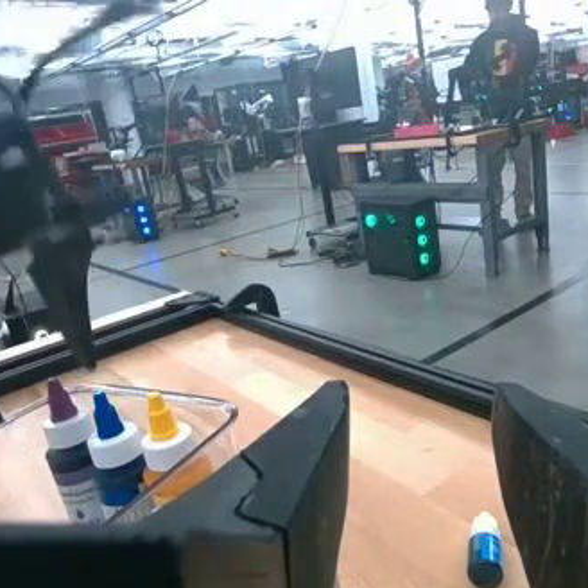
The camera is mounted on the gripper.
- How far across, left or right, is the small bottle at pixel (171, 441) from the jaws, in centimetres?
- left by 11.1 centimetres
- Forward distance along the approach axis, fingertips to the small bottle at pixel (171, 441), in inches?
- 6.5 inches
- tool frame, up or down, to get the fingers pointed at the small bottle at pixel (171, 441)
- down
